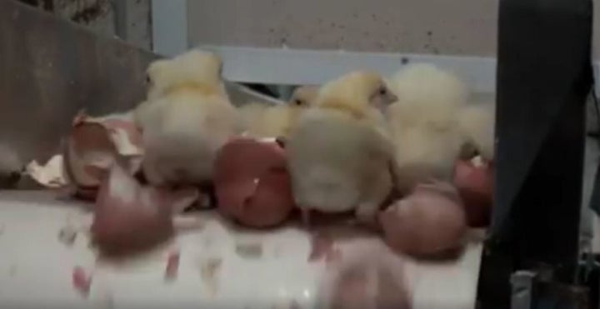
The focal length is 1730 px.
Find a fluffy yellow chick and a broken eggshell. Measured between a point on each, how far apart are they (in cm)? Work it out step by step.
Fluffy yellow chick: at (342, 148), depth: about 97.7 cm
Broken eggshell: at (134, 214), depth: about 98.9 cm
Offset across the image: about 12.4 cm
Depth offset = 98.9 - 97.7 = 1.2 cm
Total distance = sqrt(offset across the image^2 + depth offset^2) = sqrt(12.4^2 + 1.2^2) = 12.5 cm
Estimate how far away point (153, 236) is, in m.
0.992
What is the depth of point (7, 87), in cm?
120.8
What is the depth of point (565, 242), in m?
0.897
